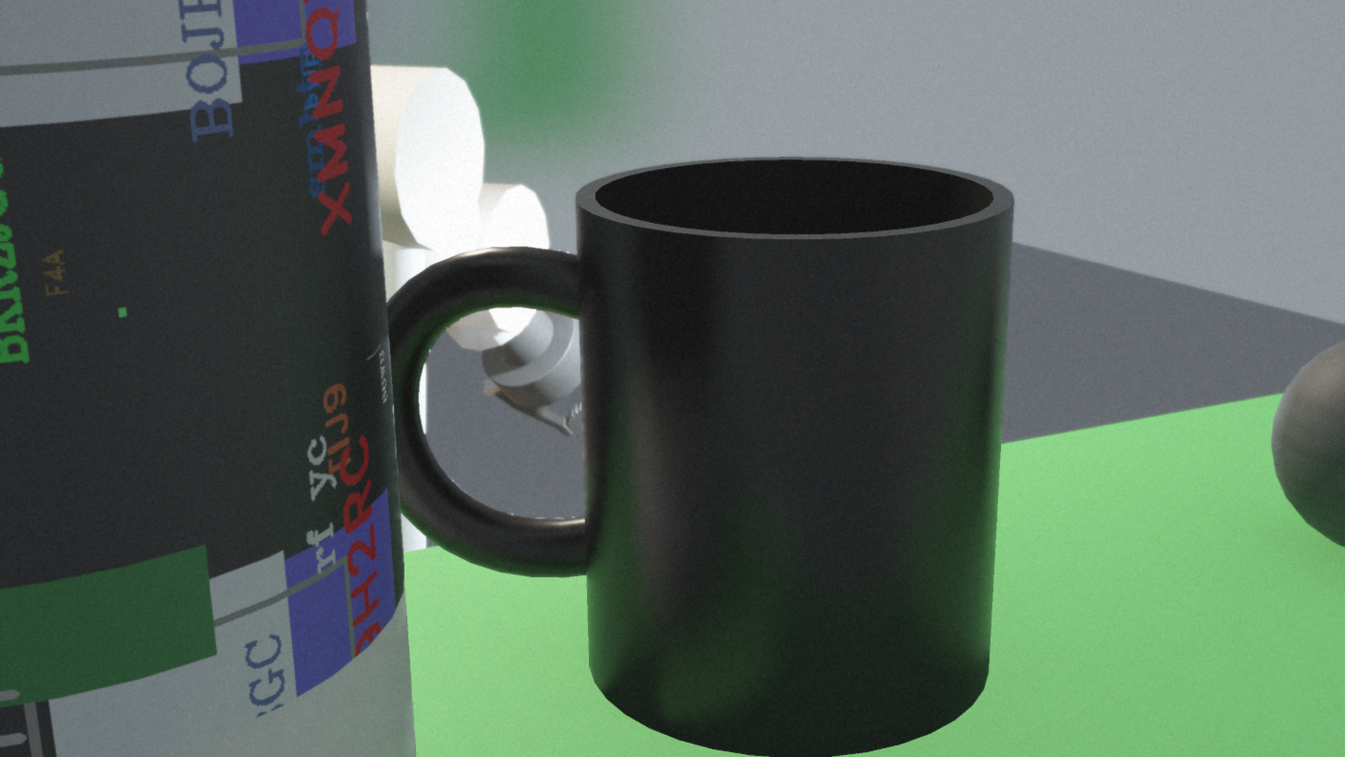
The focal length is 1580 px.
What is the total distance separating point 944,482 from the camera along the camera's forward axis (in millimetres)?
229

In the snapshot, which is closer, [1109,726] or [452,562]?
[1109,726]

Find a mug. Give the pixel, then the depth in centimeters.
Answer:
[759,442], 22.0 centimeters

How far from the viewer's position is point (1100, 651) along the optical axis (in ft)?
0.87

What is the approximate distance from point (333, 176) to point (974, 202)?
0.389 ft

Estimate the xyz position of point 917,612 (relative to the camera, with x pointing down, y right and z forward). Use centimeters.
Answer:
(3.5, 3.6, 23.3)

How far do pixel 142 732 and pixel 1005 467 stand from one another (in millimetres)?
230

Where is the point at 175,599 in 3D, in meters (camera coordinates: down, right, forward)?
(0.022, -0.050, 0.158)

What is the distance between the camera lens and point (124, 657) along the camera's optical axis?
0.513 ft

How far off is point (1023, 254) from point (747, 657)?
6.39m

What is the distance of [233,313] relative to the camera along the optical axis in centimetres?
15.6

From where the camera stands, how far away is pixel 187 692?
0.529 ft

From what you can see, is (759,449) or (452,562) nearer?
(759,449)

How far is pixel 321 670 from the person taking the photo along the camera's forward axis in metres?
0.17

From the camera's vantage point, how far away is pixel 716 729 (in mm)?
236

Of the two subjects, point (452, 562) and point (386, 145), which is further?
point (386, 145)

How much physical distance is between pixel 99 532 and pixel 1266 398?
1.039 feet

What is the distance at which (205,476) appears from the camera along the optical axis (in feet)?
0.52
